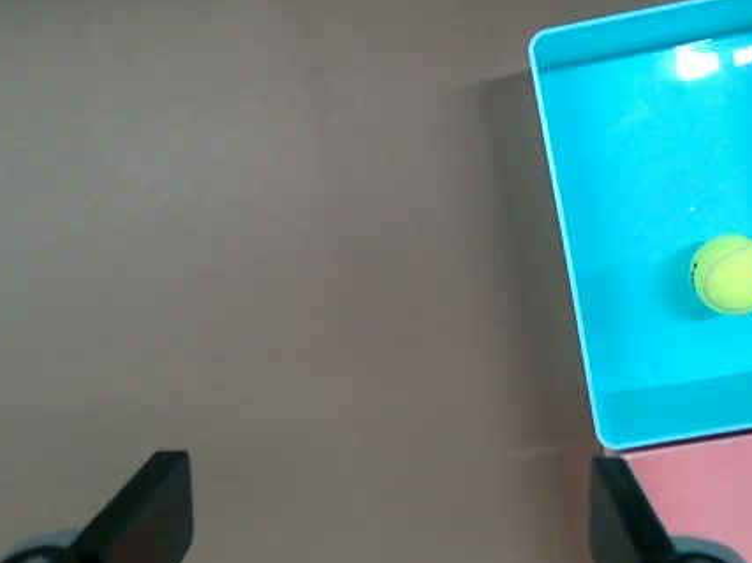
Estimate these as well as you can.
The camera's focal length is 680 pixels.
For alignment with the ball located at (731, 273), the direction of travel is right.
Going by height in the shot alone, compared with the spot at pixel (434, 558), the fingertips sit higher.
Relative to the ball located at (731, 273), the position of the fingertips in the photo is lower.
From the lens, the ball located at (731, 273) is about 0.539m away.
